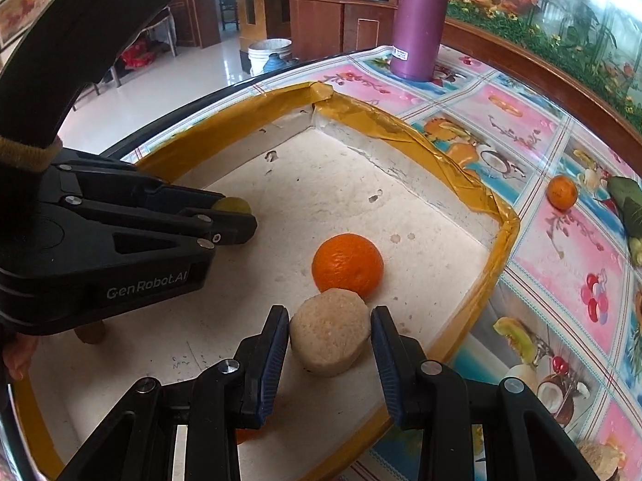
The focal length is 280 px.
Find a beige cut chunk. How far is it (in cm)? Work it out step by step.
Location: (329, 328)
Opposite edges: (303, 366), (356, 294)
Apparent size = √((356 - 303)² + (366 - 294)²) = 89 px
Actual size ≈ 3.8 cm
Depth = focal length × actual size / apparent size = 280 × 3.8 / 89 = 12.0 cm
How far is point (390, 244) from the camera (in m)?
0.167
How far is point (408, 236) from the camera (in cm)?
17.0
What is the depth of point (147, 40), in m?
2.554
